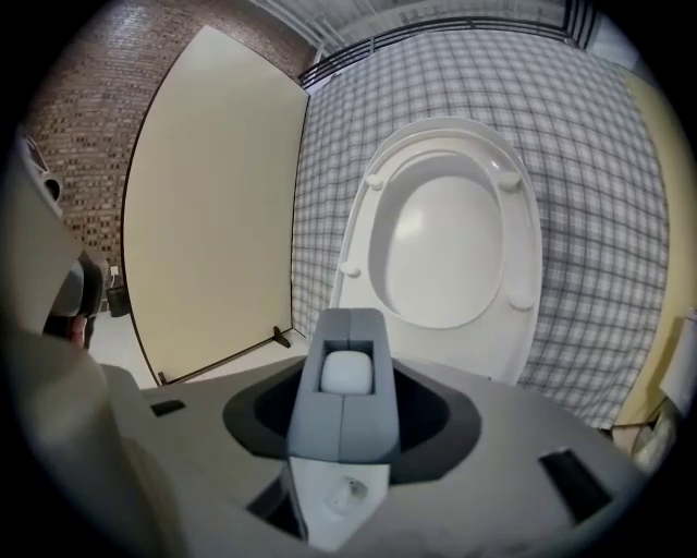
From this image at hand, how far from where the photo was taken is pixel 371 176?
30.4 cm

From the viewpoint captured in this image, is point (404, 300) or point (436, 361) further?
point (404, 300)

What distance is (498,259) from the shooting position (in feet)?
0.674

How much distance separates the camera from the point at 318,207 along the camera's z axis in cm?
81.5

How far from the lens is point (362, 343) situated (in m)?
0.080

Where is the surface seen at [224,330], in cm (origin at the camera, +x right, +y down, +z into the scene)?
(-65.0, 28.1, 69.9)

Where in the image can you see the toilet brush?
(344, 413)

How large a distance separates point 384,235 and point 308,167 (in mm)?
824

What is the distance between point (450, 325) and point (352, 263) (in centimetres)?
21.1

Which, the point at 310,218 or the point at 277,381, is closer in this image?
the point at 277,381

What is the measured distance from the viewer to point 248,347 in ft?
2.708

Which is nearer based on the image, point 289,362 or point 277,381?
point 277,381

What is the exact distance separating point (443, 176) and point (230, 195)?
862mm

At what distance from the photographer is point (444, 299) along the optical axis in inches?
10.43

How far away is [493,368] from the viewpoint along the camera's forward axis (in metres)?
0.191

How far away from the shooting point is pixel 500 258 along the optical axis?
202mm

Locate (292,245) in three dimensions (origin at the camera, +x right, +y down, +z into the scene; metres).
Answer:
(-0.380, -0.197, 1.016)

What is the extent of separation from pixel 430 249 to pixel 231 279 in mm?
861
